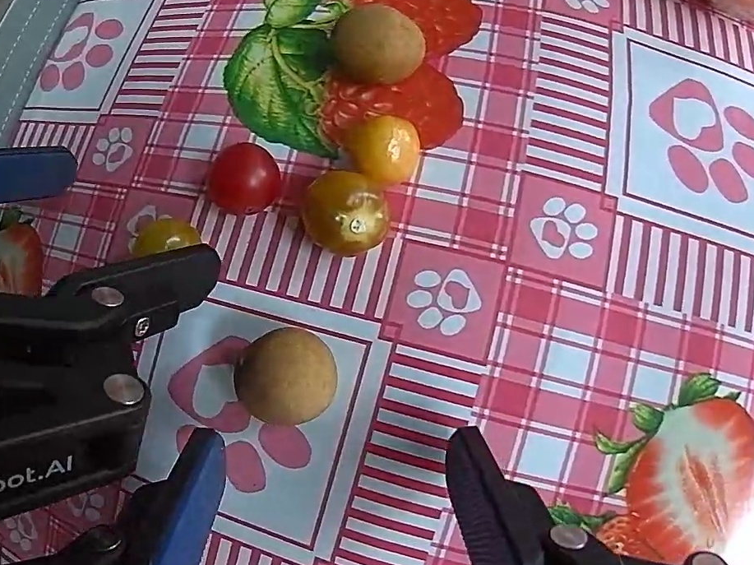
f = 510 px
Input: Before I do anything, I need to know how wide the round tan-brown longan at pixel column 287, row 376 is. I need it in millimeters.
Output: Close to 27 millimeters.
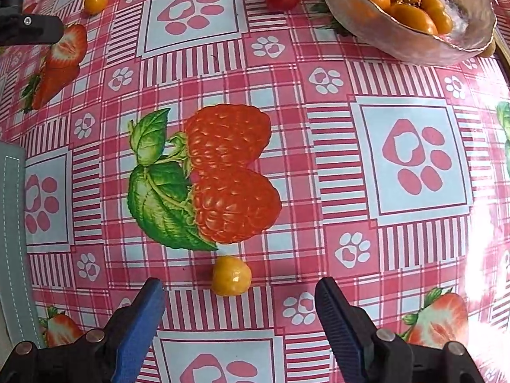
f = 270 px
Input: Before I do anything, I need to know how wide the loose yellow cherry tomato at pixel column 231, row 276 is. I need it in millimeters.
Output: Close to 19 millimeters.
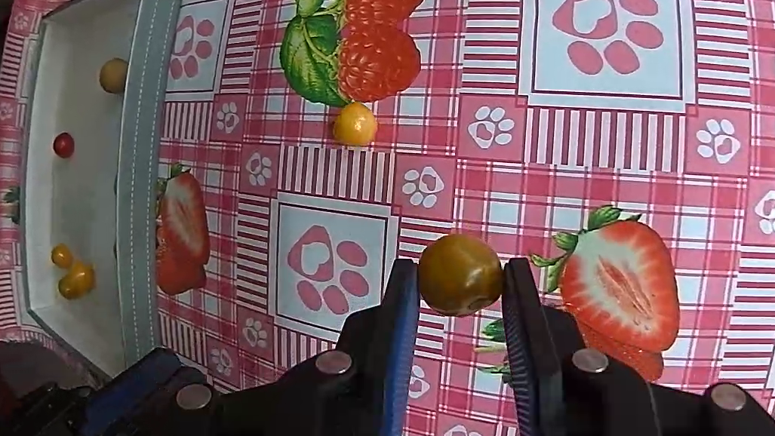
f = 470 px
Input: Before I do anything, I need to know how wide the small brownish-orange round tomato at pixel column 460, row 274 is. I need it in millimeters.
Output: Close to 21 millimeters.
